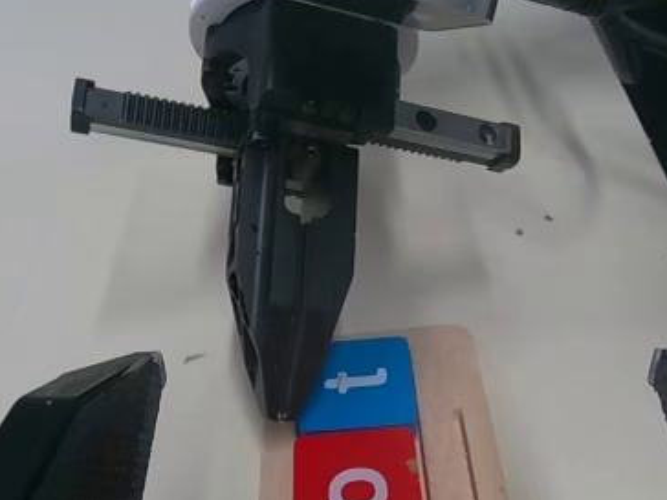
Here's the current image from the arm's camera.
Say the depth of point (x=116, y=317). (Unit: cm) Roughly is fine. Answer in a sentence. Looking through the camera, point (x=116, y=317) is about 24cm away.
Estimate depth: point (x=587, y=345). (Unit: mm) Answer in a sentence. In camera coordinates, point (x=587, y=345) has a depth of 206mm.
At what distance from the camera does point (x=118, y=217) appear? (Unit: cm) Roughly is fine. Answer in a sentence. Point (x=118, y=217) appears at a camera distance of 29cm.
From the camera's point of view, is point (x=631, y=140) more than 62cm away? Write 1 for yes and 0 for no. 0
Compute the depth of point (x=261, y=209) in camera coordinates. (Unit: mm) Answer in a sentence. The camera is separated from point (x=261, y=209) by 187mm.
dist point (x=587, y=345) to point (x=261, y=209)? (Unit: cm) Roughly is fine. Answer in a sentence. The Euclidean distance from point (x=587, y=345) to point (x=261, y=209) measures 10cm.
